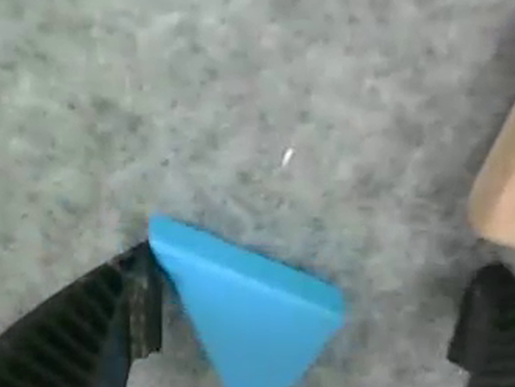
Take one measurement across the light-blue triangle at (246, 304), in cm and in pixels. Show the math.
Real size: about 2.1 cm
Endpoints: (194, 331), (307, 274)
Size in pixels = sqrt((307 - 194)^2 + (331 - 274)^2) = 127 px
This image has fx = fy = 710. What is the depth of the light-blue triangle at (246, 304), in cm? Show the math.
Depth = focal length * real size / size in pixels = 710 * 2.1 / 127 = 11.7 cm
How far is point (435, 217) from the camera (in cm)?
11.1
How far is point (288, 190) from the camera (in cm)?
11.1
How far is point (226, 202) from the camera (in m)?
0.113
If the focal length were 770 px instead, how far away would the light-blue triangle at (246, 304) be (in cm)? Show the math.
Depth = focal length * real size / size in pixels = 770 * 2.1 / 127 = 12.7 cm
